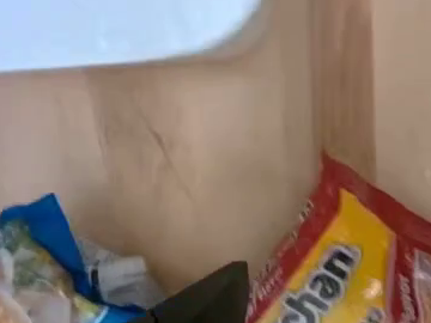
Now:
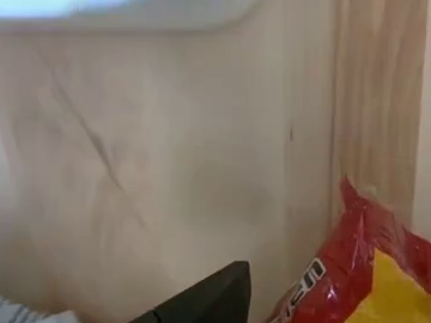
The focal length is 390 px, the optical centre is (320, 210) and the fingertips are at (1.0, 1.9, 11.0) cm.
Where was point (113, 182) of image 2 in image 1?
[168, 164]
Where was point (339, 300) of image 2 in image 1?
[318, 221]
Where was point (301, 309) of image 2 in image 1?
[300, 232]
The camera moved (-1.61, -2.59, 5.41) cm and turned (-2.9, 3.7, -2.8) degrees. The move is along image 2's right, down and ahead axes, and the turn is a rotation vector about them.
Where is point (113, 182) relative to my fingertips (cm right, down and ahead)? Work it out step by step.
In image 1: (168, 164)
Lens distortion: small
With the camera's turn undone = (168, 164) rotated by (2.9, -3.7, 2.8) degrees = (140, 134)
Shift in y = 134 - 182 = -48 px
Pixels from centre = 134 - 210 = -76 px
Depth = (focal length * move down - pixels from centre * move ahead) / shift = (390 * (-2.59) - (-76) * 5.41) / (-48) = (-1010.1 - (-411.16)) / (-48) = -598.94 / (-48) = 12.5 cm
Right of the camera = (x - centre x) * depth / focal length = (113 - 320) * 12.5 / 390 = -6.6 cm
Down from the camera = (y - centre y) * depth / focal length = (182 - 210) * 12.5 / 390 = -0.9 cm
Offset = (right, down, depth) - fingertips = (-6.6, -0.9, 12.5) - (1.0, 1.9, 11.0) = (-7.6, -2.8, 1.5) cm
If I closed now, would that point be between the fingertips? no
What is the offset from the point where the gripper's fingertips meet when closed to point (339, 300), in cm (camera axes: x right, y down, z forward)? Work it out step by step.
In image 1: (318, 221)
Lens distortion: small
With the camera's turn undone = (318, 221) rotated by (2.9, -3.7, 2.8) degrees = (293, 201)
Shift in y = 201 - 300 = -99 px
Pixels from centre = 201 - 210 = -9 px
Depth = (focal length * move down - pixels from centre * move ahead) / shift = (390 * (-2.59) - (-9) * 5.41) / (-99) = (-1010.1 - (-48.69)) / (-99) = -961.41 / (-99) = 9.7 cm
Right of the camera = (x - centre x) * depth / focal length = (339 - 320) * 9.7 / 390 = 0.5 cm
Down from the camera = (y - centre y) * depth / focal length = (300 - 210) * 9.7 / 390 = 2.2 cm
Offset = (right, down, depth) - fingertips = (0.5, 2.2, 9.7) - (1.0, 1.9, 11.0) = (-0.5, 0.3, -1.3) cm
If I closed now, would that point be between the fingertips? yes
